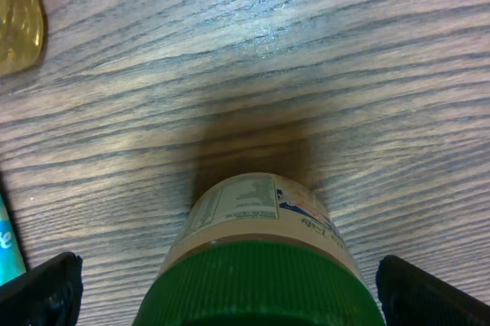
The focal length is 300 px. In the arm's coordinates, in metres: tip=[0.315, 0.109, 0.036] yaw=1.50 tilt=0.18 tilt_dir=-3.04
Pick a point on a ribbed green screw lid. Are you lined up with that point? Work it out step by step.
Ribbed green screw lid: pixel (254, 282)
Going straight down, the gripper lands at: (240, 213)
Error right in the picture ≈ 0.005 m
Error up in the picture ≈ 0.017 m (measured parallel to the ground, though from here the point appears below the landing spot)
Picture right, in the arm's axes = (cos(yaw), sin(yaw)) = (cos(1.50), sin(1.50)) = (0.071, 0.997)
Picture up, in the arm's axes = (-sin(yaw), cos(yaw)) = (-0.997, 0.071)
Move = error right * picture right + error up * picture up = 0.005 * (0.071, 0.997) + 0.017 * (-0.997, 0.071) = (-0.017, 0.006) m
Target = tip + move = (0.315, 0.109) + (-0.017, 0.006) = (0.298, 0.115) m
Length of the move = sqrt((-0.017)^2 + 0.006^2) = 0.018 m
Lined up (within 0.02 m)? 0.018 < 0.02, so yes
